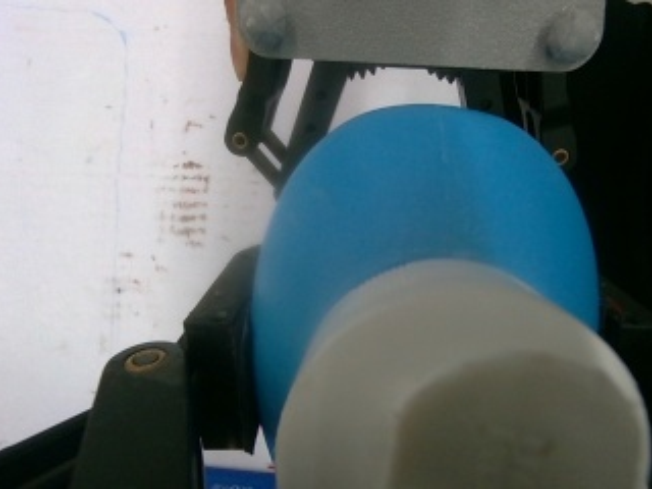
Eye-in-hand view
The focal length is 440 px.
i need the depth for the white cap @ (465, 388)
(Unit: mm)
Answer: The depth is 52 millimetres.
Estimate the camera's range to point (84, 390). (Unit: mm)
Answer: 403 millimetres or so.
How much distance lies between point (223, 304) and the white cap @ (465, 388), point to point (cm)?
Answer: Around 4.9 centimetres, point to point.
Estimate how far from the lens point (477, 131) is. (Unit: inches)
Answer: It's roughly 3.3 inches from the lens.
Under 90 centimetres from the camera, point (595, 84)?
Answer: yes
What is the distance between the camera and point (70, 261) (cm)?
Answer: It's about 39.6 centimetres away.
